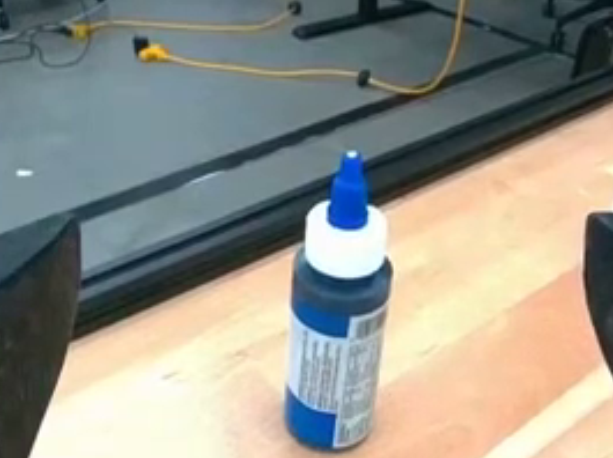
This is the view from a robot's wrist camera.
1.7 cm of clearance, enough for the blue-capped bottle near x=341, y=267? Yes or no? No
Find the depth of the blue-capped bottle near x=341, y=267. 24.4 cm
